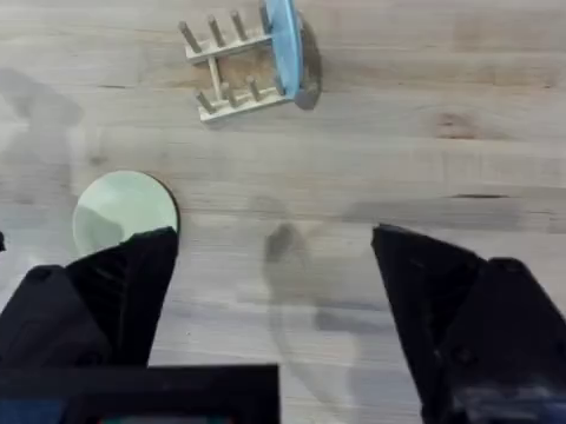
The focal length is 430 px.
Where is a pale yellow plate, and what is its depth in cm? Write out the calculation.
Location: (126, 206)
Opposite edges: (73, 220), (170, 194)
Size in the image = √((170 − 73)² + (220 − 194)²) = 100 px
Real size ≈ 11.2 cm
Distance from the camera = focal length × real size ÷ size in the image = 430 × 11.2 ÷ 100 = 48.2 cm
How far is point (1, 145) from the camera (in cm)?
48.7
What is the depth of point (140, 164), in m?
0.470
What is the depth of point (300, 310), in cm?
44.3
